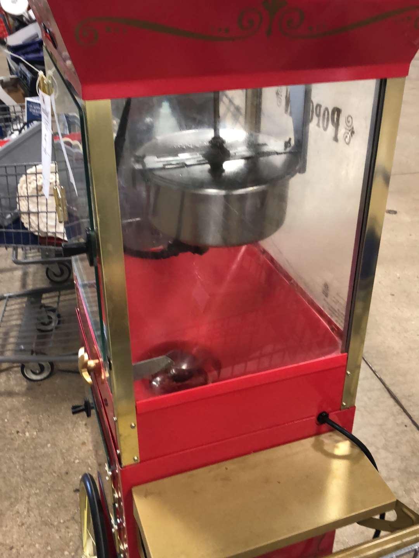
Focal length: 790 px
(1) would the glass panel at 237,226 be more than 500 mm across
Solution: No.
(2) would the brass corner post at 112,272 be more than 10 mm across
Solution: Yes.
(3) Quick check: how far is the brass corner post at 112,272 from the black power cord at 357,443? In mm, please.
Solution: ~417 mm.
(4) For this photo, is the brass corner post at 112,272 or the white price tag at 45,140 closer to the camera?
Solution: The brass corner post.
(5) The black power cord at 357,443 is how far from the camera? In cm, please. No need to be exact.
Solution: ~105 cm.
